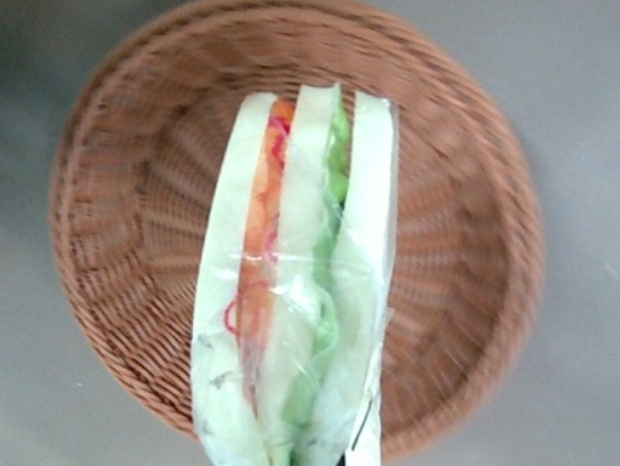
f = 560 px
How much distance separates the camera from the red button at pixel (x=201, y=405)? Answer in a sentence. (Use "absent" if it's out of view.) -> absent
is there a sandwich here -> Yes.
Find the basket and give the pixel. (Use "absent" if it's out of view.) -> (x=459, y=220)
